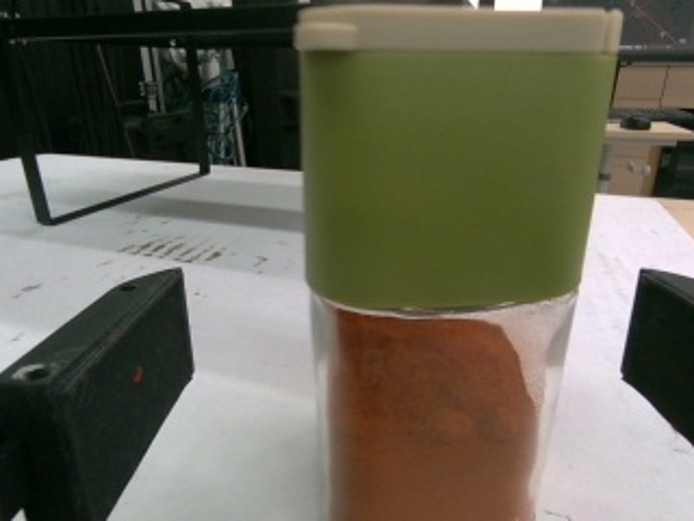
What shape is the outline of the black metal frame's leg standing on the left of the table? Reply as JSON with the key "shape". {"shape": "rectangular"}
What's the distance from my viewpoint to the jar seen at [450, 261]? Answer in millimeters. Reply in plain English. That's 88 millimetres.
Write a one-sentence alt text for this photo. A clear container of reddish-brown powder with a green and cream lid stands on a white table between two black gripper fingers.
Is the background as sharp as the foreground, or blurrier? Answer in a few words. Slightly blurrier
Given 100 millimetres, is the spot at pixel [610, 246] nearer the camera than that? no
